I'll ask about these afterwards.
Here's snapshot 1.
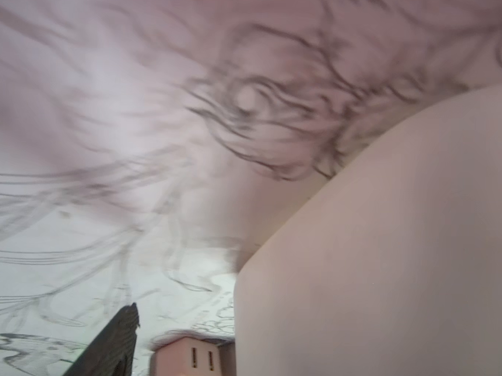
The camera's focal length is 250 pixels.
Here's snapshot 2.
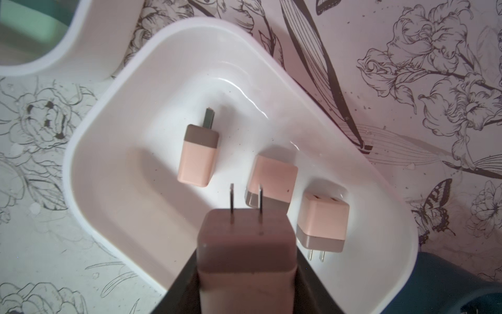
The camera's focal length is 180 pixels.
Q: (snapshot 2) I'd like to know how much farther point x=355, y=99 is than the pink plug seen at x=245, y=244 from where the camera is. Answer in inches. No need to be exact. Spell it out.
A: Five inches.
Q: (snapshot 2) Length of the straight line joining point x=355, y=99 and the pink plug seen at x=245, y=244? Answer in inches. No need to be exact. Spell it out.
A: Seven inches.
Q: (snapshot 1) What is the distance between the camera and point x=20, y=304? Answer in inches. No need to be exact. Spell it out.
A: Five inches.
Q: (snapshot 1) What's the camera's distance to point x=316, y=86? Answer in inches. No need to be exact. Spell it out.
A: Three inches.
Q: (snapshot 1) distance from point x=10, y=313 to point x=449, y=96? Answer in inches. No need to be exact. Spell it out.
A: Nine inches.
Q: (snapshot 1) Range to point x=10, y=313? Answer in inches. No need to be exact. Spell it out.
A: Five inches.
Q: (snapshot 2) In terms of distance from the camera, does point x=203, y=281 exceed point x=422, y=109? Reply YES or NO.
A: NO.
